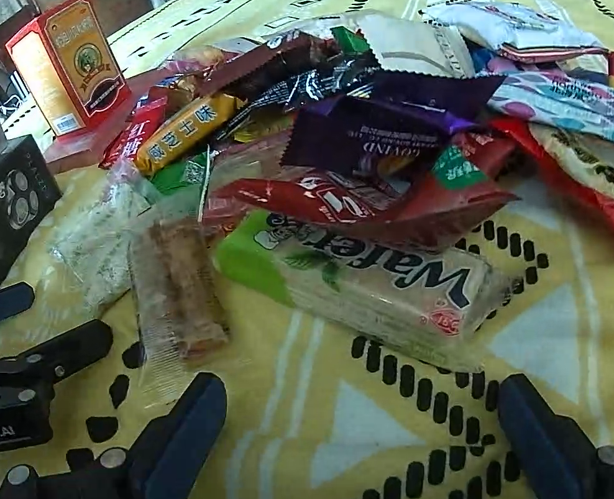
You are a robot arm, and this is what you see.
deeper of the surface at column 204, row 258 and the surface at column 499, row 232	the surface at column 204, row 258
camera-to-surface at column 222, row 225 distance	7 in
the surface at column 442, row 130 camera range	5 in
the surface at column 127, row 370 depth value	6 in
the surface at column 499, row 232 distance from the surface at column 204, row 258	5 in
